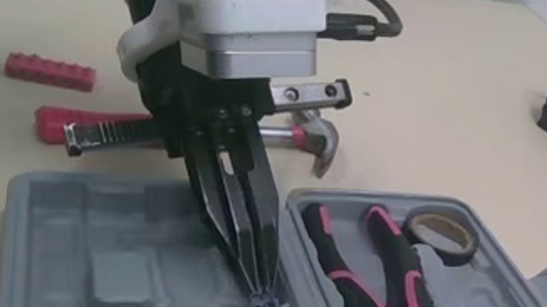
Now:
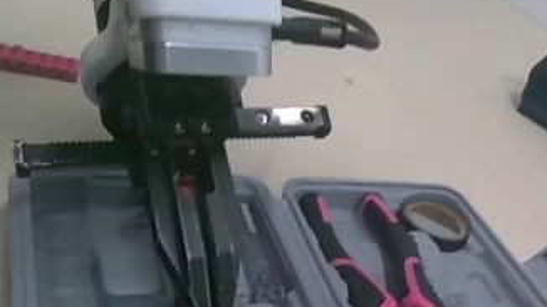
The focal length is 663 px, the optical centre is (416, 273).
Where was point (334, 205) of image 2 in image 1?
[338, 216]
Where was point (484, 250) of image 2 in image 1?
[490, 266]
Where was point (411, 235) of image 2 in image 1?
[415, 248]
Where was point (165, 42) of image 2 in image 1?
moved
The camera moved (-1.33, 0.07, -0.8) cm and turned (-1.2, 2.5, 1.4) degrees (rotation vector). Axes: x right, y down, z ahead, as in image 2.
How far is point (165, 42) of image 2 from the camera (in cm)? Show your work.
In image 1: it moved, so can't triangulate
Depth by eye ≈ 22.2 cm
